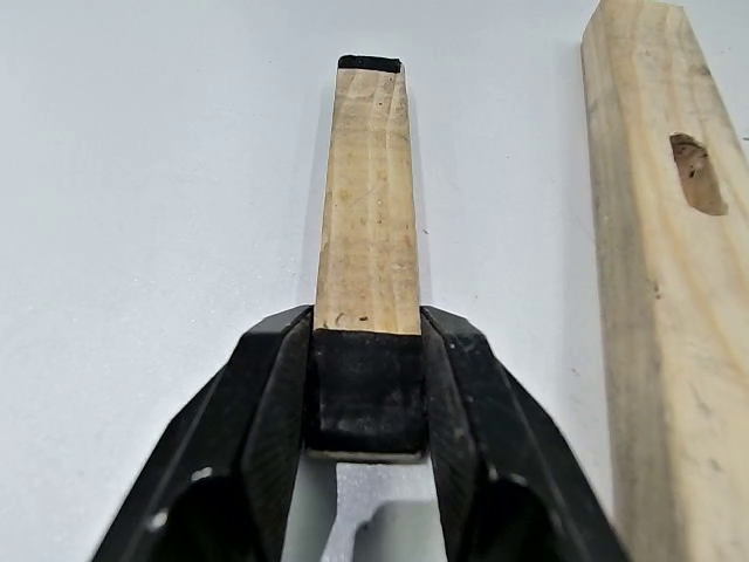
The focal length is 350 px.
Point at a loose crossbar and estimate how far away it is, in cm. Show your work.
Position in the image: (369, 199)
Opposite edges: (320, 258), (417, 258)
Size in pixels = 417 − 320 = 97 px
Actual size ≈ 2.8 cm
Distance from the camera = focal length × actual size / size in pixels = 350 × 2.8 / 97 = 10.1 cm
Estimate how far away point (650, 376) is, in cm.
8.4
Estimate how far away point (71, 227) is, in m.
0.112
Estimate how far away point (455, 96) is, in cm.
14.8
